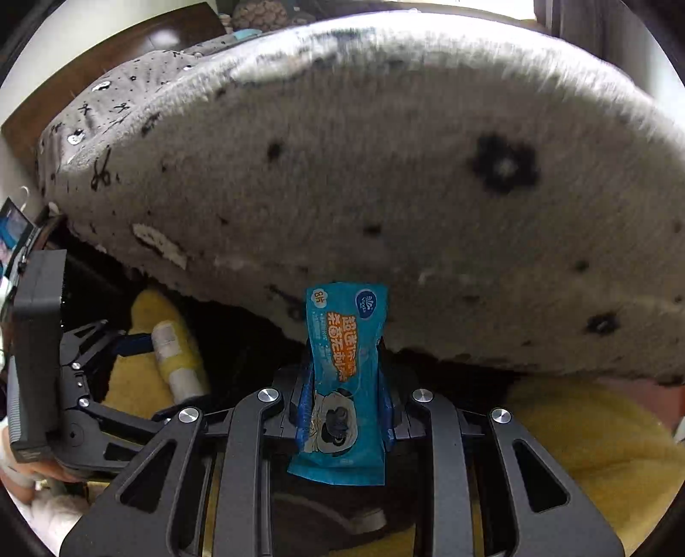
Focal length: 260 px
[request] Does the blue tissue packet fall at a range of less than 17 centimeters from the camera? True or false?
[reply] true
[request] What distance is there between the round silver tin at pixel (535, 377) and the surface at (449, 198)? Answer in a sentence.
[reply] I can't answer that: there isn't a round silver tin in the photo.
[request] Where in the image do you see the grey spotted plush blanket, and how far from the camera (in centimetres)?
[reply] (385, 180), 10.2 centimeters
